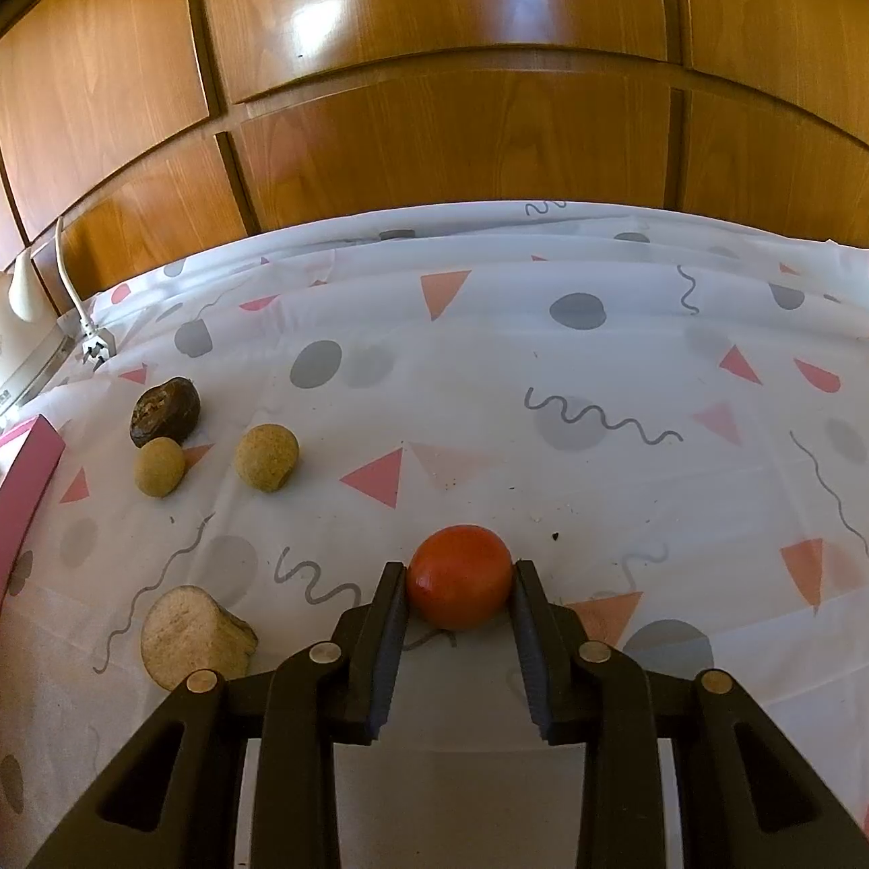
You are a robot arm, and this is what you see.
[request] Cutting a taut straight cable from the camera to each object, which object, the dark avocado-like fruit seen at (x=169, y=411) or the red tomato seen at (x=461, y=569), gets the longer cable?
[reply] the dark avocado-like fruit
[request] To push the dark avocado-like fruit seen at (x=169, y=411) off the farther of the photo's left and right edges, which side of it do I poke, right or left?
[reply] left
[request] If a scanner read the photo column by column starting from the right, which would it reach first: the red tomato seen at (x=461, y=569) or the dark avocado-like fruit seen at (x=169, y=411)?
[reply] the red tomato
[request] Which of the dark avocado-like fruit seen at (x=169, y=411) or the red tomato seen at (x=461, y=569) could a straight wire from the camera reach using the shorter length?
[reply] the red tomato
